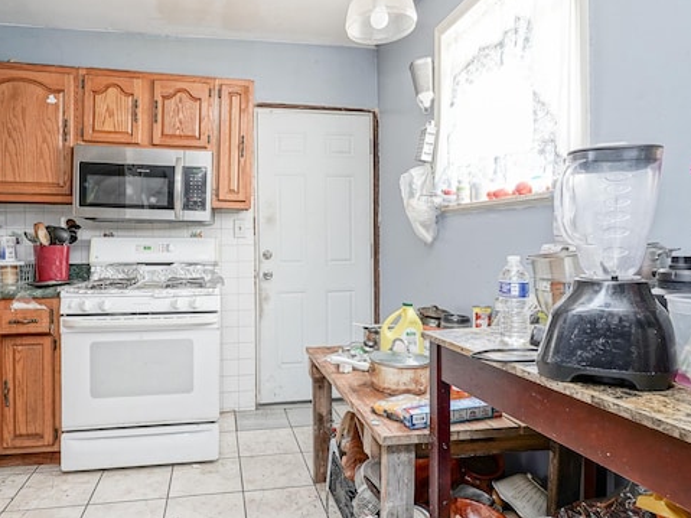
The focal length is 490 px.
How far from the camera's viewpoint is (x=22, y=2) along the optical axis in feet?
9.20

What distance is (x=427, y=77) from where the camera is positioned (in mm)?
2598

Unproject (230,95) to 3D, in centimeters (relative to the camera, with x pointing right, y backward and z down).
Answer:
(-73, -307, -102)

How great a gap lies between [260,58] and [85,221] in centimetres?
162

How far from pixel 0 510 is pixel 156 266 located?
1.40 m

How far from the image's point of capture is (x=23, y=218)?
3.10 metres

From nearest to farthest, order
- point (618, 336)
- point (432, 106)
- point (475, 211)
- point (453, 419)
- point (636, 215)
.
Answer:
1. point (618, 336)
2. point (636, 215)
3. point (453, 419)
4. point (475, 211)
5. point (432, 106)

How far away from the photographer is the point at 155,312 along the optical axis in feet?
8.47

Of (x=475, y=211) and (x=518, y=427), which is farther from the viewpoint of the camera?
(x=475, y=211)

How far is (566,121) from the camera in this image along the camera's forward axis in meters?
1.69

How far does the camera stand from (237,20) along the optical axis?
123 inches

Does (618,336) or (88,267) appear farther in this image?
(88,267)

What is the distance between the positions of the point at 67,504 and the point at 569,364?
7.71ft

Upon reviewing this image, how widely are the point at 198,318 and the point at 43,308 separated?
0.79 metres

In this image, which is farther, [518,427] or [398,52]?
[398,52]

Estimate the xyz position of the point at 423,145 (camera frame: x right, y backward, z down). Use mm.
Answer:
(404, -2578, -595)

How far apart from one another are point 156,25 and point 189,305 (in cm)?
188

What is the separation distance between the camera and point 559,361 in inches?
30.3

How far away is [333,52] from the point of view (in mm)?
3534

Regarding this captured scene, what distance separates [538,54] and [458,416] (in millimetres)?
1333

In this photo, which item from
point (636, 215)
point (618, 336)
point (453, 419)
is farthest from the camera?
point (453, 419)

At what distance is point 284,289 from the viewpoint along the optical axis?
3.52m

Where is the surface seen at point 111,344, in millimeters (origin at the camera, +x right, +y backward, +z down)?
(-1210, -2521, 439)
